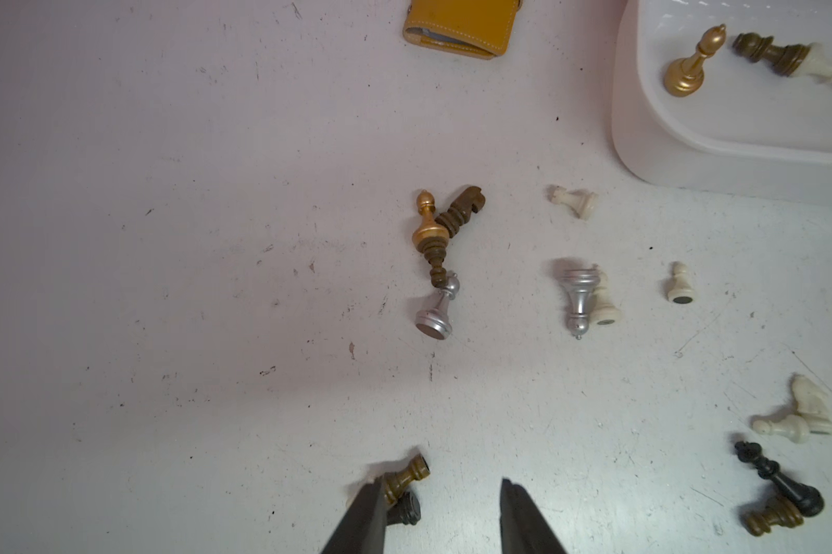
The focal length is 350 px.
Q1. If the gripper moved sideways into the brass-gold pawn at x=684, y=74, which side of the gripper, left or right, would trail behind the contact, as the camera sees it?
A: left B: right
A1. A

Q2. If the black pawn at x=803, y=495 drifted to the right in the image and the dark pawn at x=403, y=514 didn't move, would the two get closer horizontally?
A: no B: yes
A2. A

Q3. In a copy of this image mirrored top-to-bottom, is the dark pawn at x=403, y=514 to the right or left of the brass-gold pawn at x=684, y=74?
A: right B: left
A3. B

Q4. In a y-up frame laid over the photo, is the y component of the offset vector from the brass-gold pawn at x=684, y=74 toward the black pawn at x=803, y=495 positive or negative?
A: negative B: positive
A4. A

